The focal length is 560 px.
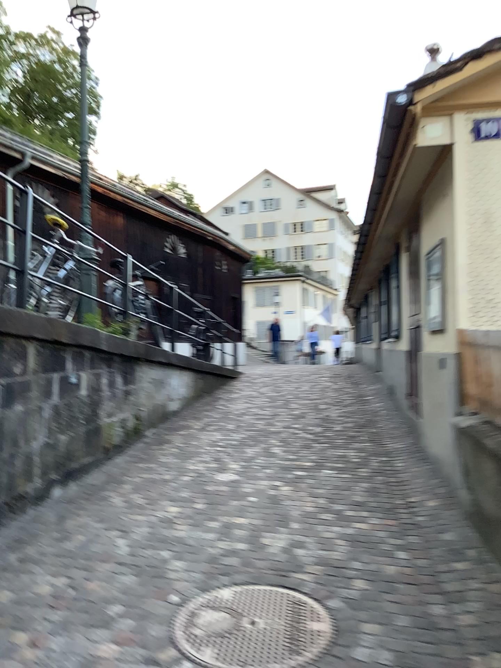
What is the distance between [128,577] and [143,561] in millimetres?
188

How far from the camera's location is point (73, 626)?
2447mm

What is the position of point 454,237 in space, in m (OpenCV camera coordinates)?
(1.53, -0.67, 4.16)

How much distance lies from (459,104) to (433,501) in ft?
9.41

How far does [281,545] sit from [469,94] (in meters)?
3.37

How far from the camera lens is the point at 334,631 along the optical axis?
243cm

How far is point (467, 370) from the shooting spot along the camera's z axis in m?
3.70

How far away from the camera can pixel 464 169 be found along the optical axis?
13.2 feet

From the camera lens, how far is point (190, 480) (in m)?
4.56

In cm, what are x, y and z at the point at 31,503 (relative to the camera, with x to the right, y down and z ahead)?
(-155, 126, 397)

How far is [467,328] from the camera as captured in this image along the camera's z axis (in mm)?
3932

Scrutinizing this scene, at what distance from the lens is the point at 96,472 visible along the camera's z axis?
4.76 meters

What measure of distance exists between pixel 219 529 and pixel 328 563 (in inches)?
31.0

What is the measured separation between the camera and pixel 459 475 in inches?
138

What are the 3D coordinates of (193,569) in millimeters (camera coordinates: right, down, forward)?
(-304, 1307, 3008)

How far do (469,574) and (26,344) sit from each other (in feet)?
10.3

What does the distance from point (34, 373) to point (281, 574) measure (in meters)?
2.28

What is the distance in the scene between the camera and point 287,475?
15.5 feet
